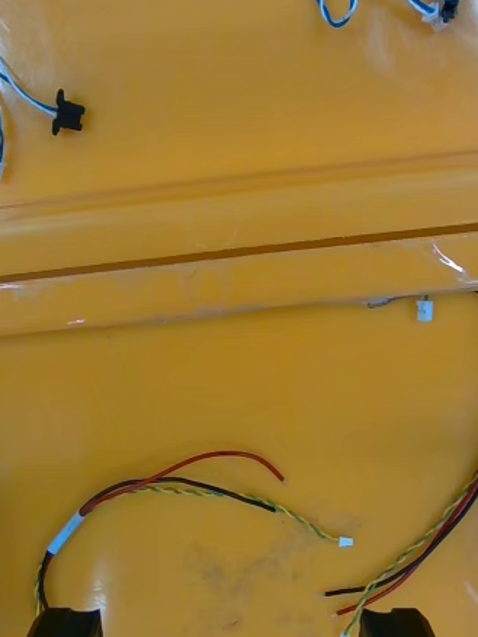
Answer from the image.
- closer to camera: the surface at x=7, y=256 or the surface at x=198, y=368?
= surface at x=7, y=256
- what is distance between the surface at x=7, y=256 and the surface at x=21, y=144
Measure in cm. A rough figure will do. Leave out the unit.
= 7
- Which is farther from the spot the photo was taken from, the surface at x=42, y=310 or the surface at x=195, y=429?
= surface at x=195, y=429
- How distant is the surface at x=7, y=249 from the surface at x=195, y=429 (cm)? A rough figure will do. Leave out the unit.
= 11
- Judging from the image, how far is the surface at x=42, y=310 from the surface at x=198, y=368 (cm)? A rough figure will do. Leave out the unit.
= 8
- Please report the distance between the lens and the surface at x=7, y=249. Measure in cm. A rough figure will do. Leave out the unit.
= 16
- From the camera, how far is the surface at x=430, y=620 (cm)? A rough figure will do. Leave out the unit.
= 26
- Give me the depth of the surface at x=21, y=144. Measure in cm. A rough figure will do. Leave out the unit.
= 21
